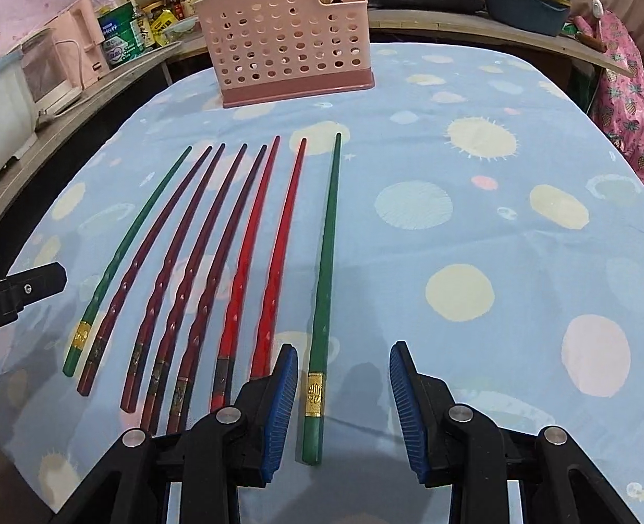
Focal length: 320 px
Q1. Which is nearer to the camera, would you say: pixel <447, 449> or pixel <593, 97>?
[a] pixel <593, 97> [b] pixel <447, 449>
A1. [b]

Q2. What's the depth of pixel <142, 326> in this frame?
[a] 29.2 centimetres [b] 16.9 centimetres
A2. [b]

Q3. distance from pixel <142, 326> to pixel <516, 185>?
[a] 38.6 centimetres [b] 26.2 centimetres [c] 17.8 centimetres
A3. [b]

